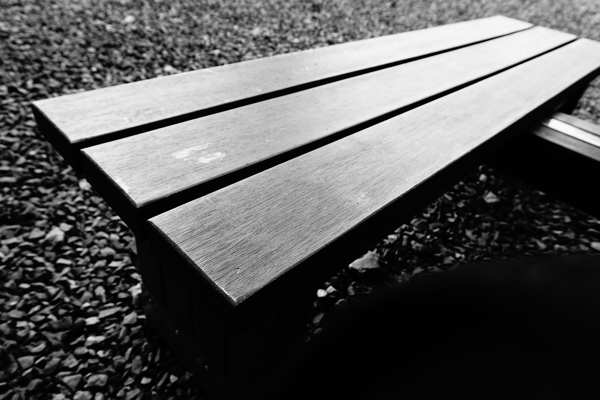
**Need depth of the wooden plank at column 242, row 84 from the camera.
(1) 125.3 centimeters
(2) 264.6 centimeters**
(1) 125.3 centimeters

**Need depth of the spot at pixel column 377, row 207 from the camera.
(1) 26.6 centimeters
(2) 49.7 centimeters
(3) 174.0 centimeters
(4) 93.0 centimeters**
(4) 93.0 centimeters

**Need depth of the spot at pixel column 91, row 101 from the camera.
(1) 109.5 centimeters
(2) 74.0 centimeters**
(1) 109.5 centimeters

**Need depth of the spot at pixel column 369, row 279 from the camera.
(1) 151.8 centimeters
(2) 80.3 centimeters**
(1) 151.8 centimeters

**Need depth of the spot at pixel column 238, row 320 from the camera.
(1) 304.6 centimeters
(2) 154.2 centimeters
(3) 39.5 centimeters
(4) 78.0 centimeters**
(4) 78.0 centimeters

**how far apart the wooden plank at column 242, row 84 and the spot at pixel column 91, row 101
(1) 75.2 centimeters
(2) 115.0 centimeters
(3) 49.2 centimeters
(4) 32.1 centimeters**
(4) 32.1 centimeters

